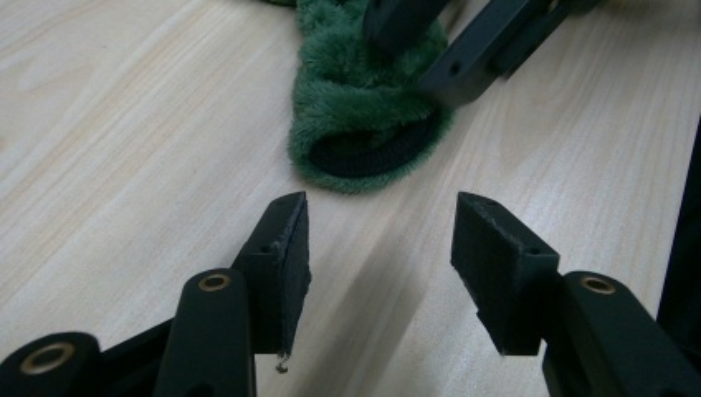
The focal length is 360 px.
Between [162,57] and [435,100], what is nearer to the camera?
[435,100]

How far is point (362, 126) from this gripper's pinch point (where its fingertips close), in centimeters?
4.0

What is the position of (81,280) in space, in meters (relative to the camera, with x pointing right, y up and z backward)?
(-0.089, -0.027, -0.118)

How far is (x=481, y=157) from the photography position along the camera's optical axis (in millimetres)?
147

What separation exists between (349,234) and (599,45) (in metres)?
0.159

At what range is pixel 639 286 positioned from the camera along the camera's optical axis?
0.435 ft

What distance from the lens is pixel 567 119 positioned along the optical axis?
0.158 m

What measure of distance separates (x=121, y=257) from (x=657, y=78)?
24.4 centimetres

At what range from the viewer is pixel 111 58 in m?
0.150

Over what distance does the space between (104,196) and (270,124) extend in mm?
65

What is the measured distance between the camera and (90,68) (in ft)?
0.484

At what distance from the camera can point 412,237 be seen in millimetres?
133

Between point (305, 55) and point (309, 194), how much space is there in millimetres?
57

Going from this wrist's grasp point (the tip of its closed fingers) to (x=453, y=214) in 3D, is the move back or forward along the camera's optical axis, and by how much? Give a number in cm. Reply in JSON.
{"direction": "forward", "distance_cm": 2.4}

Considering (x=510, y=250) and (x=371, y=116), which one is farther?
(x=371, y=116)

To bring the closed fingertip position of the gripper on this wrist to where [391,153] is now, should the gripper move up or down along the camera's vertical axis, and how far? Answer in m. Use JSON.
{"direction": "up", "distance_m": 0.025}

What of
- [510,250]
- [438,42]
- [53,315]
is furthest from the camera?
[438,42]

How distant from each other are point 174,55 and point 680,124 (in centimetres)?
22.8

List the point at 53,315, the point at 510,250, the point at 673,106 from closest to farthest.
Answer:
the point at 510,250 → the point at 53,315 → the point at 673,106

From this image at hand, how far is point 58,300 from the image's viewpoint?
115mm

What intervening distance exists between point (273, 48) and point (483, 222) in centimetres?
12.3

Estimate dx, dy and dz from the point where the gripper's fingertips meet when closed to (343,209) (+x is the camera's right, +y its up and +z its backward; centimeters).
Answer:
(-1.2, 0.4, -2.1)

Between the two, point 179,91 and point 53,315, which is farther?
point 179,91

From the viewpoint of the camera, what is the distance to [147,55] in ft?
0.499

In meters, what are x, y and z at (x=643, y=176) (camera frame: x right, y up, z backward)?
(0.124, 0.010, -0.151)

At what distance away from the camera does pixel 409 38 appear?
0.125 metres

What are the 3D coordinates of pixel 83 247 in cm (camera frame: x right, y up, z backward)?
(-9.1, -1.7, -12.2)
